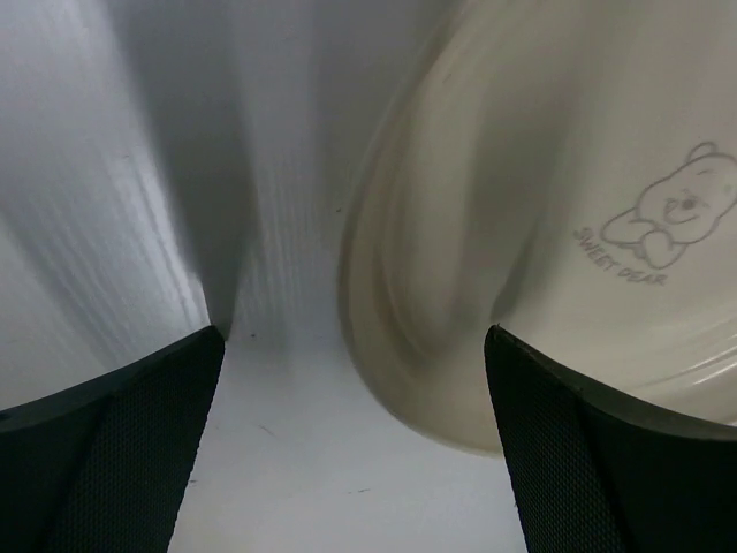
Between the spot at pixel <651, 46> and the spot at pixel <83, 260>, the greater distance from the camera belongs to the spot at pixel <83, 260>.
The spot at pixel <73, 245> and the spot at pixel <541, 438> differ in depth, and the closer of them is the spot at pixel <541, 438>.
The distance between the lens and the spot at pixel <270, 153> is 4.3 in.
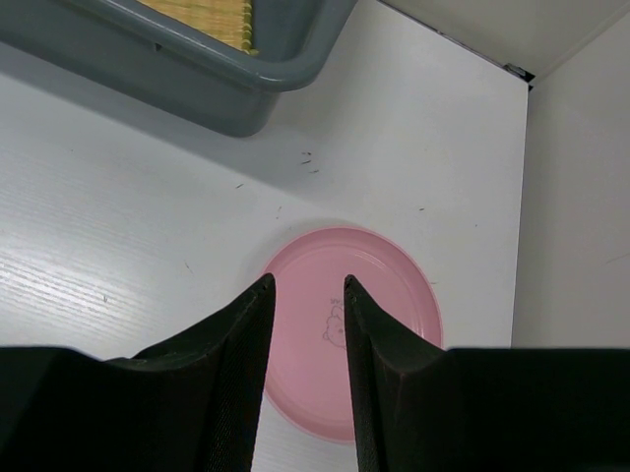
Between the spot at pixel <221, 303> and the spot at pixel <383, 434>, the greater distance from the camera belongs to the spot at pixel <221, 303>.
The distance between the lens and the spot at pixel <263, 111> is 14.1 in.
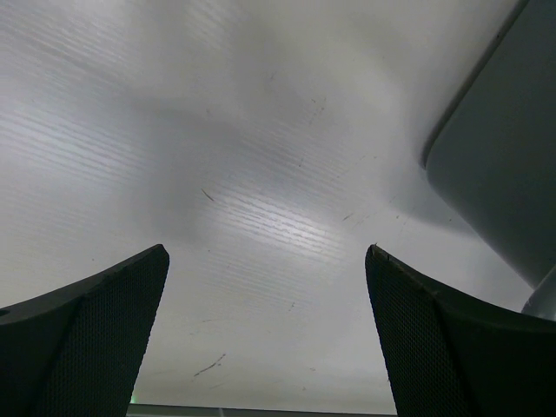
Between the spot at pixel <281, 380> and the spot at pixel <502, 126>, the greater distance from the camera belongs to the spot at pixel <281, 380>.
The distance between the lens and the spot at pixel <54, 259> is 9.0 in.
